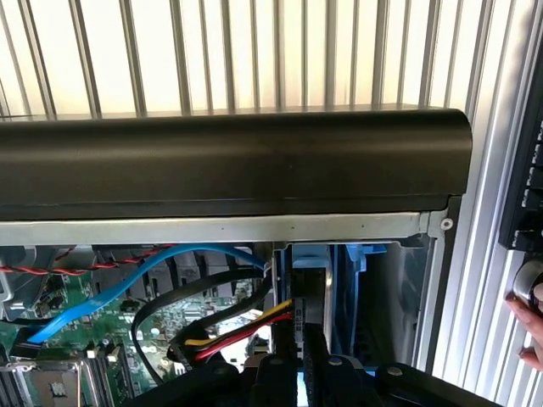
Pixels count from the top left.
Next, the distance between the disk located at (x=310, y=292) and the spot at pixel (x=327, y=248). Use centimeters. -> about 2.7 cm
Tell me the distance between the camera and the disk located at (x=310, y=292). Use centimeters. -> about 16.4 cm
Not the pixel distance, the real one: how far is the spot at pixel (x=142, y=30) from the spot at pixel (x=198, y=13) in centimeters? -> about 4.7 cm
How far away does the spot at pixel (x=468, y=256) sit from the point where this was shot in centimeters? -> about 32.8 cm
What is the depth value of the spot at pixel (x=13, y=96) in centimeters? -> about 28.3 cm
